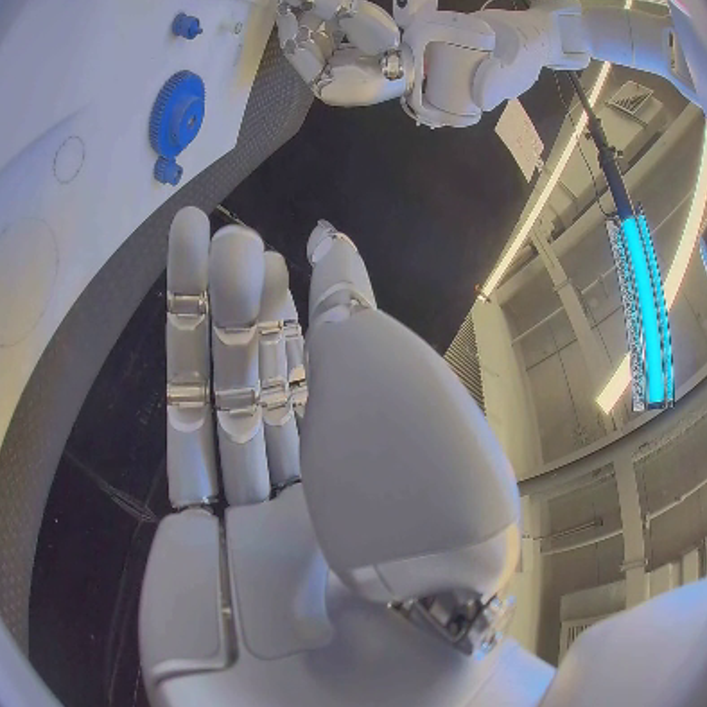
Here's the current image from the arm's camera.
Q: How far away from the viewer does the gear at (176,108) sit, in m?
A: 0.11
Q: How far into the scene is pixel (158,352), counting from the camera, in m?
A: 0.59
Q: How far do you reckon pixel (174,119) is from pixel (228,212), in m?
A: 0.82
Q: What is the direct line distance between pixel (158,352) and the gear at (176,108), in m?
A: 0.67
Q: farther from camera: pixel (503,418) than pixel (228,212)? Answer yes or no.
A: Yes.
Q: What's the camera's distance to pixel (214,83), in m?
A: 0.15
